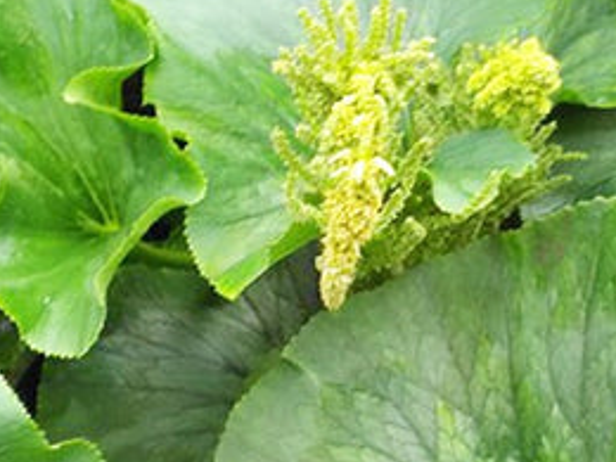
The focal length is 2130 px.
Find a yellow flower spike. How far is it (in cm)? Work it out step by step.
Position in the image: (512, 84)
Opposite edges: (467, 84), (560, 84)
Size in pixels = 560 - 467 = 93 px
Real size ≈ 4.4 cm
Depth = focal length · real size / size in pixels = 2130 · 4.4 / 93 = 100.8 cm
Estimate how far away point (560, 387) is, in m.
1.020
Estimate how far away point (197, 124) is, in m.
1.070
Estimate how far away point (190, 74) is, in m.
1.086
